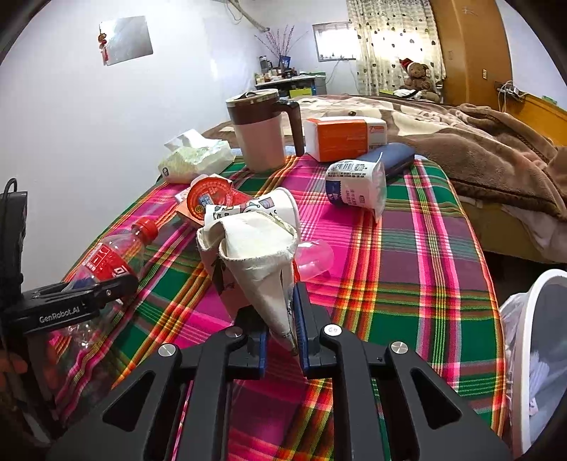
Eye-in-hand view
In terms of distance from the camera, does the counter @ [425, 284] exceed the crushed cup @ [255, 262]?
yes
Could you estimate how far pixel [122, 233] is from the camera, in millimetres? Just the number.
298
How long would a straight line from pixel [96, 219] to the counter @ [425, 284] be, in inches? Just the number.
56.7
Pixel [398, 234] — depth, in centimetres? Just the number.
19.2
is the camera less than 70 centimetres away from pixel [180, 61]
no
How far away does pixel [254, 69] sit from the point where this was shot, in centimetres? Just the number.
194.8
